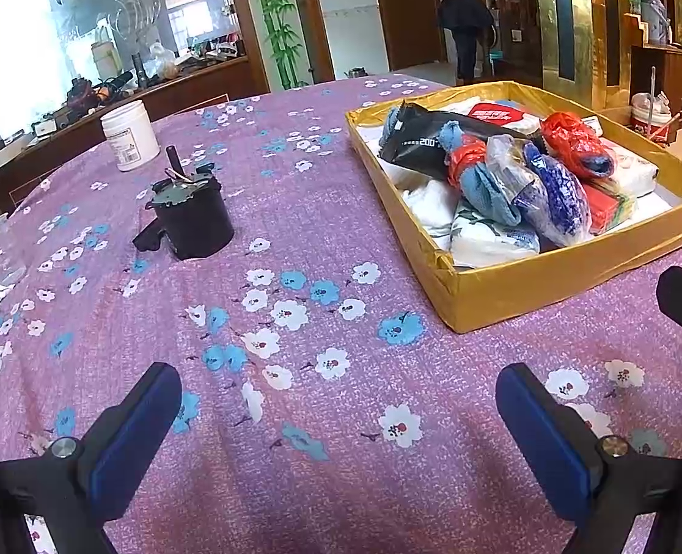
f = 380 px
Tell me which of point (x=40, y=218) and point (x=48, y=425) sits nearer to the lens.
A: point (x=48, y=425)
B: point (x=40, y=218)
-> A: point (x=48, y=425)
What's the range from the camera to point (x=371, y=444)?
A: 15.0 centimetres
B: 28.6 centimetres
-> A: 15.0 centimetres
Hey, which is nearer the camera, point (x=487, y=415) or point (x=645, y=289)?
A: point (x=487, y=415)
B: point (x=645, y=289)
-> A: point (x=487, y=415)
